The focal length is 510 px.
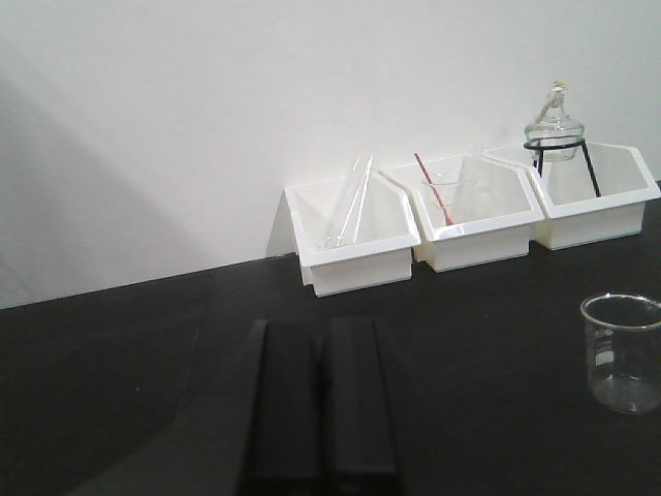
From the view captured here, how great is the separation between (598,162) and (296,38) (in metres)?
0.478

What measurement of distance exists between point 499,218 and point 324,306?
247 millimetres

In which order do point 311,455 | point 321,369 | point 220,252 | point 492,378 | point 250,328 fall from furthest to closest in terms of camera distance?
point 220,252
point 250,328
point 492,378
point 321,369
point 311,455

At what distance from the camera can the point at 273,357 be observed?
0.329ft

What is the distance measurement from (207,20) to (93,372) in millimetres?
506

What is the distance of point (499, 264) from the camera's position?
0.670 meters

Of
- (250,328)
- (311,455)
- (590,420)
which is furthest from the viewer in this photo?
(250,328)

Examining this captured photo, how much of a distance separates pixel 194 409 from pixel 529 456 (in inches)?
13.37

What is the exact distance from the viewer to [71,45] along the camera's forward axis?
0.735 metres

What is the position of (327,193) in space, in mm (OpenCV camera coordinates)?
(13, -52, 836)

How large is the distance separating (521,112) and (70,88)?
712 mm

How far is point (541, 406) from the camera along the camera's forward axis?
1.311ft

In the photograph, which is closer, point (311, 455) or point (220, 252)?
point (311, 455)

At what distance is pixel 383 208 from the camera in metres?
0.728

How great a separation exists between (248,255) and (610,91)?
2.248ft

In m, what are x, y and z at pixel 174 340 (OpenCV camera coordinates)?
(-0.174, 0.137, 0.613)

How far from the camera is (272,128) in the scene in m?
0.807

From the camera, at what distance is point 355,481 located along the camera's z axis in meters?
0.071

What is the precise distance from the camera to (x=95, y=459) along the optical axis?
42.6cm

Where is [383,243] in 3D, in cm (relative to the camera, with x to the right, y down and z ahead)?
(7.9, 2.2, 63.1)

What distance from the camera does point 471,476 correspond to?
7.3cm

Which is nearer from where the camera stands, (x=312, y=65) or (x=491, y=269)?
(x=491, y=269)

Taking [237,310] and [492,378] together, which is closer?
[492,378]
